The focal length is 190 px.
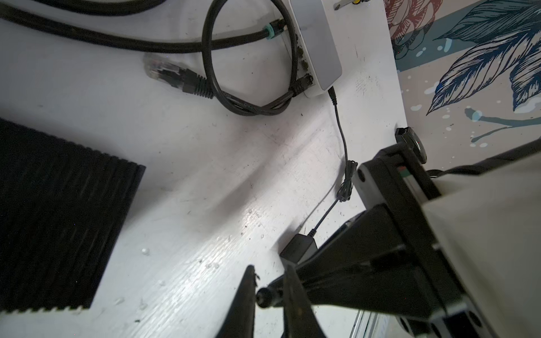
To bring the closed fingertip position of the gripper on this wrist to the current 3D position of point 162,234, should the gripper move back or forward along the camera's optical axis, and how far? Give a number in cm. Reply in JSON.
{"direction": "forward", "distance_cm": 3.7}

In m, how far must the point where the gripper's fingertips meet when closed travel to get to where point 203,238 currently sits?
0.08

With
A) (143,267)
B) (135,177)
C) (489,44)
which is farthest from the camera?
(489,44)

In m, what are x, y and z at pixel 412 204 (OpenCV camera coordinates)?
(0.072, 0.018, 0.095)

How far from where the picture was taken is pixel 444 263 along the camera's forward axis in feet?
0.29

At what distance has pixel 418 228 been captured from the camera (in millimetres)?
91

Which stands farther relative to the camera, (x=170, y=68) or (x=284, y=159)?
(x=284, y=159)

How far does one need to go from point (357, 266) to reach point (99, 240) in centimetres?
12.7

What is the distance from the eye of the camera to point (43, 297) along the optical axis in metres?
0.08

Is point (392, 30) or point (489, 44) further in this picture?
point (392, 30)

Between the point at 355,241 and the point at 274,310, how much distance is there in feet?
0.48

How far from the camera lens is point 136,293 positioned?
0.395 feet

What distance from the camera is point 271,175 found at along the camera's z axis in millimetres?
198

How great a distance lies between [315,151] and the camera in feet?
0.82

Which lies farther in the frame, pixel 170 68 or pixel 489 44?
pixel 489 44

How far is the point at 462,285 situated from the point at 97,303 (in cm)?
18.6

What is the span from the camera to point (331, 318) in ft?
0.87

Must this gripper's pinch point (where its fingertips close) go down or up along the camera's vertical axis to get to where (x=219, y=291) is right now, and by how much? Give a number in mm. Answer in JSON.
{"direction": "down", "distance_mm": 47}

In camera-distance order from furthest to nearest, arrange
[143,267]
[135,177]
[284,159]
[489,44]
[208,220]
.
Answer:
1. [489,44]
2. [284,159]
3. [208,220]
4. [143,267]
5. [135,177]

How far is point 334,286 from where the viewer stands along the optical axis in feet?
0.32

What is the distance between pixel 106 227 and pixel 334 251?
0.376 ft

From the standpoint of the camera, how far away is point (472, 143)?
21.22 inches

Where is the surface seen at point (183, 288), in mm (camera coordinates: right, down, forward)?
(-63, 84, 139)

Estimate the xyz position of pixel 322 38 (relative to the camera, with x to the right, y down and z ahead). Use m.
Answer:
(0.064, -0.143, 0.228)

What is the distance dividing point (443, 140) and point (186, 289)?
75.1 cm

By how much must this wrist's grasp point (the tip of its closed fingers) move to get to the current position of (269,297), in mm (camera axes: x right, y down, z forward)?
(1, 15, 6)

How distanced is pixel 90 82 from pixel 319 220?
248 mm
